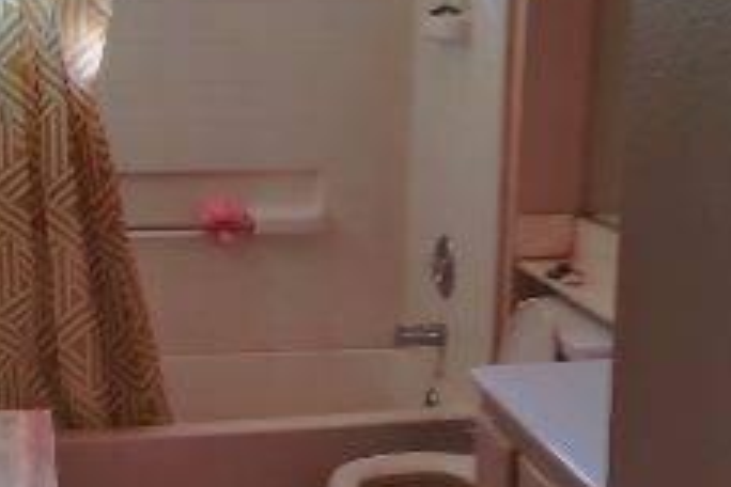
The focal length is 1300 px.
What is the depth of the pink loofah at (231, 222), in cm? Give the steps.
Endpoints: (199, 222), (256, 222)
Real size: about 16.9 cm
Apparent size = 256 - 199 = 57 px
Depth = focal length * real size / apparent size = 1300 * 16.9 / 57 = 385.4 cm
